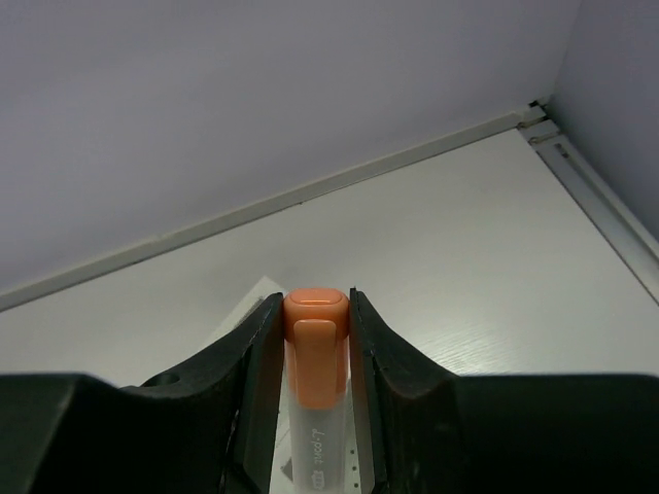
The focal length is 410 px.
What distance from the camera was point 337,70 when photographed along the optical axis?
1.393 ft

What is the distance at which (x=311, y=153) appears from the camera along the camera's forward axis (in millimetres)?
507

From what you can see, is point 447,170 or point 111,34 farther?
point 447,170

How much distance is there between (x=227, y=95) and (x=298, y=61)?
7.9cm

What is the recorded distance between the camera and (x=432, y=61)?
1.471 ft

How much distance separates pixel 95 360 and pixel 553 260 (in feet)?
1.652

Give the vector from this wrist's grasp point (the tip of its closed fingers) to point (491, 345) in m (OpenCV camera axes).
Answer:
(0.154, 0.070, 0.228)

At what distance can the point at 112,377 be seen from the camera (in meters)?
0.437

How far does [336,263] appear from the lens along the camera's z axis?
45.5cm

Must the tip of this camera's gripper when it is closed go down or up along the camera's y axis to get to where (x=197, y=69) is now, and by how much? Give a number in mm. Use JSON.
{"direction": "up", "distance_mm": 190}

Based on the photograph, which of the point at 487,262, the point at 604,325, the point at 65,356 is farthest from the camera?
the point at 65,356

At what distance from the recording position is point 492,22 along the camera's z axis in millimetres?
429

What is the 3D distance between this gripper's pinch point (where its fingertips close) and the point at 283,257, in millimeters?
327

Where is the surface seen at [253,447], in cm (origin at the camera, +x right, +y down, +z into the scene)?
(-1.6, 4.1, 8.4)

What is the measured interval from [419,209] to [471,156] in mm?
99

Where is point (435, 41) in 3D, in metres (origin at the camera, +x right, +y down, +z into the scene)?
(0.110, -0.221, 0.429)

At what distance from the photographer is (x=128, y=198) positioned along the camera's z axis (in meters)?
0.481

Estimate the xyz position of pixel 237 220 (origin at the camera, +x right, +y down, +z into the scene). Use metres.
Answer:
(-0.121, -0.037, 0.522)

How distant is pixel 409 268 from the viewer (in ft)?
1.426

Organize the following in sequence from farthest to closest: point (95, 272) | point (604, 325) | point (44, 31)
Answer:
point (95, 272) → point (604, 325) → point (44, 31)

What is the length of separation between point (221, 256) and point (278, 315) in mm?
386

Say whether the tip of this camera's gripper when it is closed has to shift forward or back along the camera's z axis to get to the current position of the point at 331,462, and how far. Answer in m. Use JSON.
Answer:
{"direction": "forward", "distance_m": 0.020}

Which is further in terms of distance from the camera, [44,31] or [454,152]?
[454,152]

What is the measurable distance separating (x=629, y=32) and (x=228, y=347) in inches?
18.76

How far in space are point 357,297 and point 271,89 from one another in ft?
1.133

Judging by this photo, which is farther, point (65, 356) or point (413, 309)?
point (65, 356)

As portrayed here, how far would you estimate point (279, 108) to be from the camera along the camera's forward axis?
44.2 centimetres
